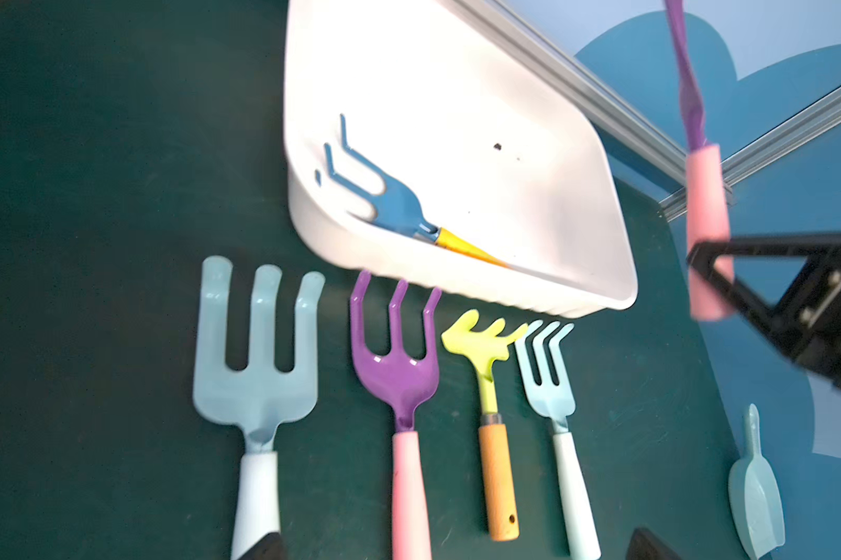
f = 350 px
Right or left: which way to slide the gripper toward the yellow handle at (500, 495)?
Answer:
right
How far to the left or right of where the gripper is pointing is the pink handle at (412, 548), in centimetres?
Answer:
2.7 to the left
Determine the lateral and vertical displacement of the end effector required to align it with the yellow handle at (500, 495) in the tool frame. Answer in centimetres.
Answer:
3.1 to the right / 13.3 down
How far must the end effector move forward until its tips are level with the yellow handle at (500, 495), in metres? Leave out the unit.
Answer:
0.117
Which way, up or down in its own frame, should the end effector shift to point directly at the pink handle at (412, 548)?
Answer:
down
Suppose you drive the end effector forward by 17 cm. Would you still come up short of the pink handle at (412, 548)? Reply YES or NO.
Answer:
NO
